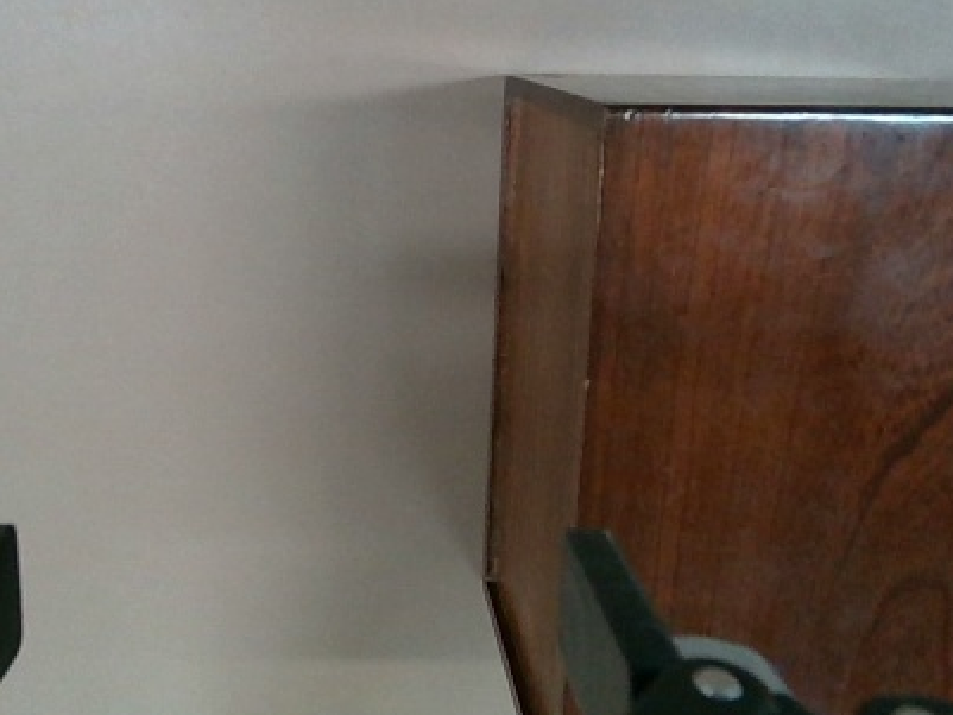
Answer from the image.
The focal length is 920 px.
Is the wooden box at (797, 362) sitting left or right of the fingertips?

right

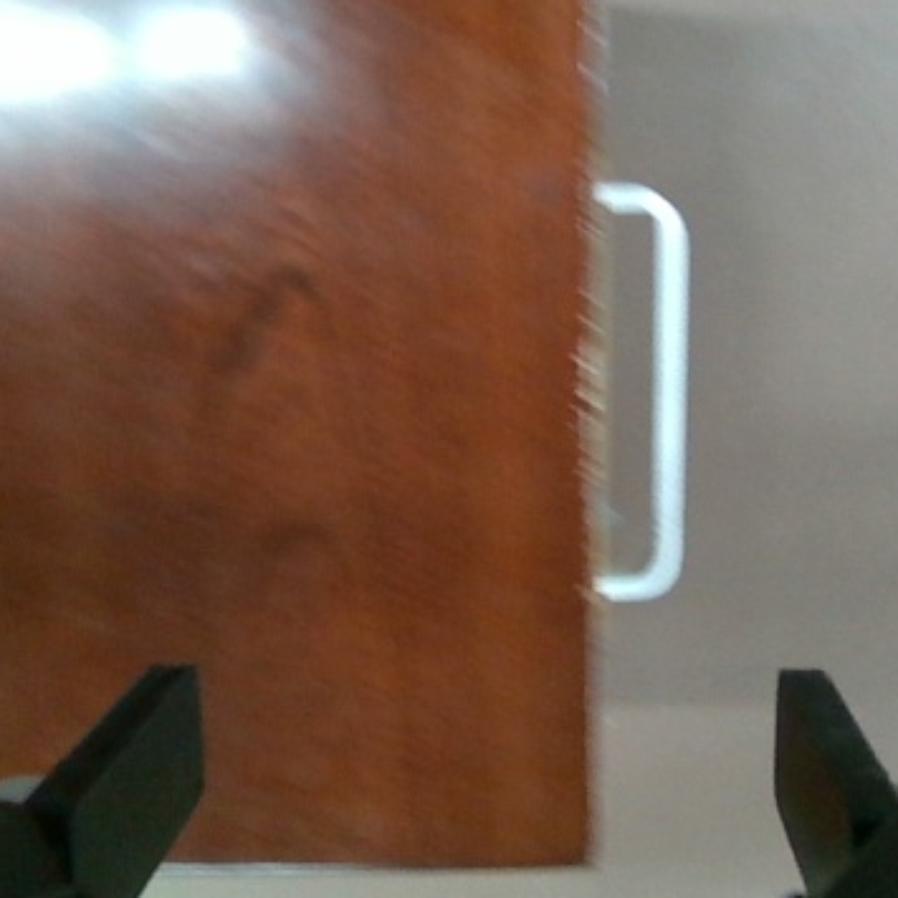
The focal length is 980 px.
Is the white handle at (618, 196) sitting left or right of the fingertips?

right

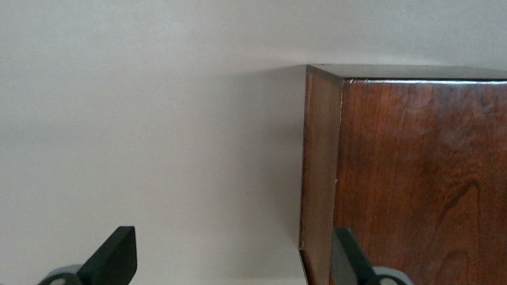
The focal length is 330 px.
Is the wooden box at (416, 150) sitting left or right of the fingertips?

right

